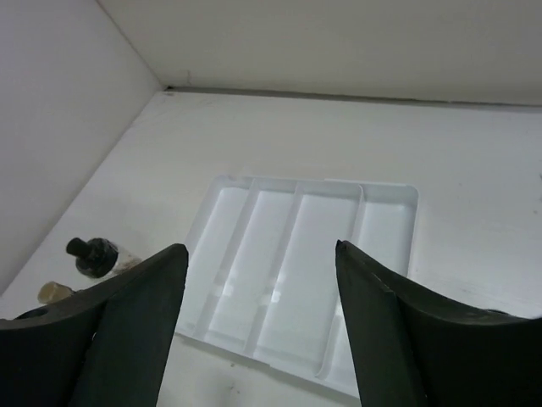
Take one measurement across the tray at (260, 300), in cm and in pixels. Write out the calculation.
Physical size: about 26.5 cm
Edge pixels: (260, 360), (323, 181)
Apparent size = sqrt((323 - 260)^2 + (360 - 181)^2) = 190 px
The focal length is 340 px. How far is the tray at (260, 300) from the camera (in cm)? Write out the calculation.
Distance from the camera = focal length * physical size / apparent size = 340 * 26.5 / 190 = 47.4 cm
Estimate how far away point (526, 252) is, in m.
0.40
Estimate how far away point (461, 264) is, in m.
0.41
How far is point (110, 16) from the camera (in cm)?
73.7
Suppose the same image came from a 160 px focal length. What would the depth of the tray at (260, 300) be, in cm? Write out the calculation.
Distance from the camera = focal length * physical size / apparent size = 160 * 26.5 / 190 = 22.3 cm
